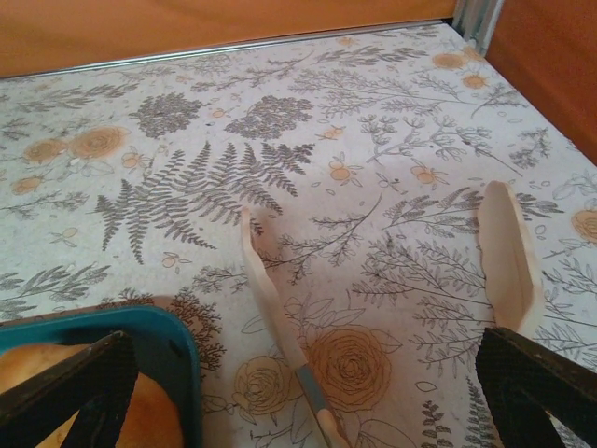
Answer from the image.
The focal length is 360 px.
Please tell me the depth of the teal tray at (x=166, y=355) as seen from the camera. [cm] 17.4cm.
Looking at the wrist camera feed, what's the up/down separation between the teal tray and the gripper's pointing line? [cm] Down: 6.1cm.
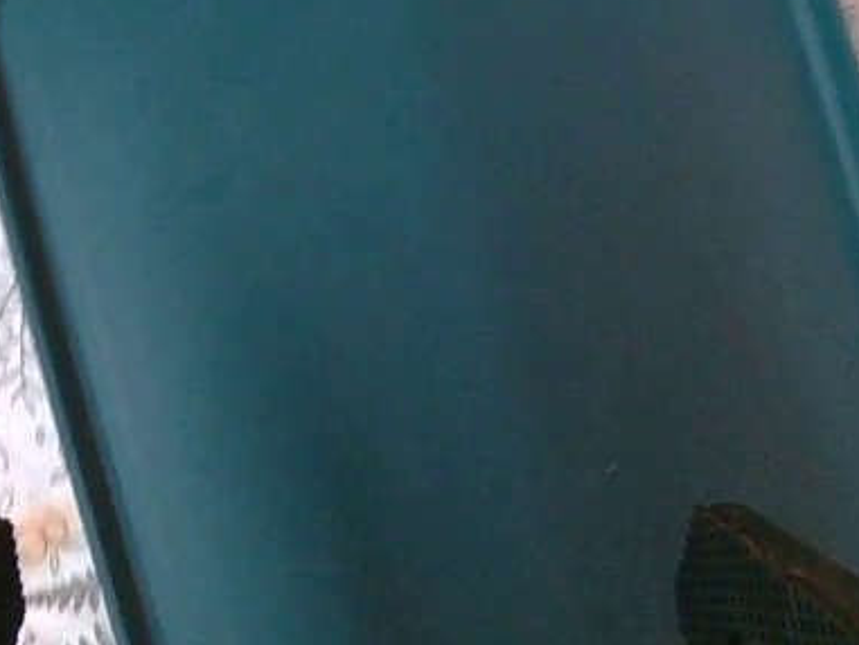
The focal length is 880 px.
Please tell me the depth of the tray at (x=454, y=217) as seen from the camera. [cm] 25.0cm.
